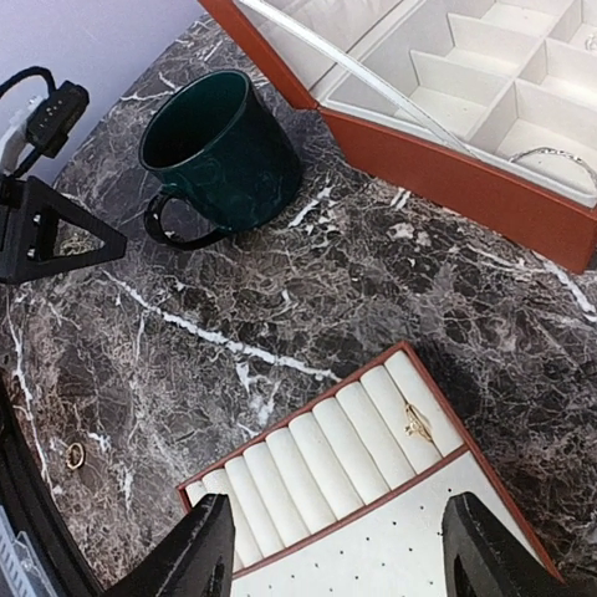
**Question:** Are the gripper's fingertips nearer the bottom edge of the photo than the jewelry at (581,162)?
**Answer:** yes

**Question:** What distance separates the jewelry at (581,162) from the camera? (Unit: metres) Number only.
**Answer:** 0.220

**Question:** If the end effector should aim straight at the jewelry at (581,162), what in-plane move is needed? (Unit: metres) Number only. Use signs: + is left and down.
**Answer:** (-0.147, -0.067)

